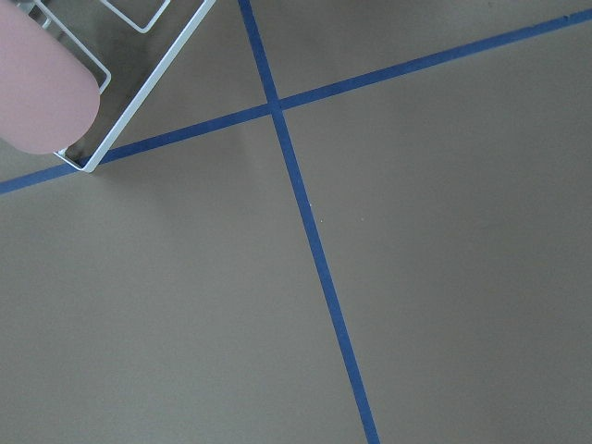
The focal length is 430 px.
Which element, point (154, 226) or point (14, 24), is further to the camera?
point (154, 226)

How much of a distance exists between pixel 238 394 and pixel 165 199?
180mm

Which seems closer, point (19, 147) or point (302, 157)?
point (19, 147)

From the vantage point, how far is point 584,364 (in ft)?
1.211

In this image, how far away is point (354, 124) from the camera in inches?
14.69

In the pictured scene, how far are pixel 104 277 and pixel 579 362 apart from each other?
0.417 m

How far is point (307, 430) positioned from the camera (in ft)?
1.211

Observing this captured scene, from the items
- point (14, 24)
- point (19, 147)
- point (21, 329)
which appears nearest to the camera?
point (14, 24)

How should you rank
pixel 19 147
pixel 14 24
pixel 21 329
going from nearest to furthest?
pixel 14 24 < pixel 19 147 < pixel 21 329

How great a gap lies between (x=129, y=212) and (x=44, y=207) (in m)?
0.074

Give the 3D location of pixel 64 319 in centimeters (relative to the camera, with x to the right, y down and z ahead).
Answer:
(-20.1, 8.2, 37.1)

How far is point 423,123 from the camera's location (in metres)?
0.373

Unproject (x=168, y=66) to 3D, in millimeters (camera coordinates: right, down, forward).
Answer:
(-111, -138, 374)

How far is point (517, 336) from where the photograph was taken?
370mm

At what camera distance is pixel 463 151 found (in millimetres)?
372

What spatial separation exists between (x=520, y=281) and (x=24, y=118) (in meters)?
0.397

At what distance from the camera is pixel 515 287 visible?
37.1 cm

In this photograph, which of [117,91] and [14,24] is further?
[117,91]

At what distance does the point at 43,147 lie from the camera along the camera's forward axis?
302 mm

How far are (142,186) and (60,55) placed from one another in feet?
0.399

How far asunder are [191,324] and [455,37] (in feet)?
1.108

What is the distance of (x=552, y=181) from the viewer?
0.371 metres

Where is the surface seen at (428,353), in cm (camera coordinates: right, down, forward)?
(11.4, 11.1, 37.0)
